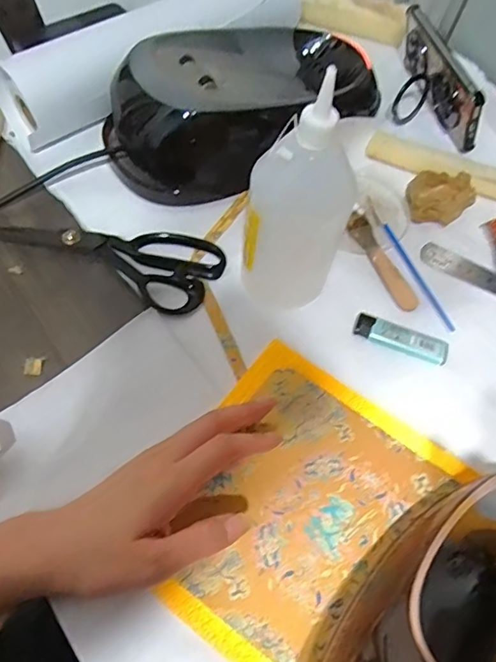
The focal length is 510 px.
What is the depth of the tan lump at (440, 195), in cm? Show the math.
Edge pixels: (405, 197), (476, 197)
Real size ≈ 6.9 cm
Size in the image = 476 − 405 = 71 px
Depth = focal length × real size ÷ size in the image = 510 × 6.9 ÷ 71 = 49.6 cm
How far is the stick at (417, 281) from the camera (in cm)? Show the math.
Edge pixels: (383, 223), (452, 332)
Real size ≈ 11.9 cm
Size in the image = √((452 − 383)² + (332 − 223)²) = 129 px
Depth = focal length × real size ÷ size in the image = 510 × 11.9 ÷ 129 = 47.0 cm
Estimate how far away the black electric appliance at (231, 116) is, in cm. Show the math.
Edge pixels: (102, 132), (381, 97)
Real size ≈ 27.8 cm
Size in the image = √((381 − 102)² + (132 − 97)²) = 281 px
Depth = focal length × real size ÷ size in the image = 510 × 27.8 ÷ 281 = 50.5 cm
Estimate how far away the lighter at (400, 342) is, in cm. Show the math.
Edge pixels: (354, 322), (447, 355)
Real size ≈ 8.4 cm
Size in the image = √((447 − 354)² + (355 − 322)²) = 99 px
Depth = focal length × real size ÷ size in the image = 510 × 8.4 ÷ 99 = 43.3 cm
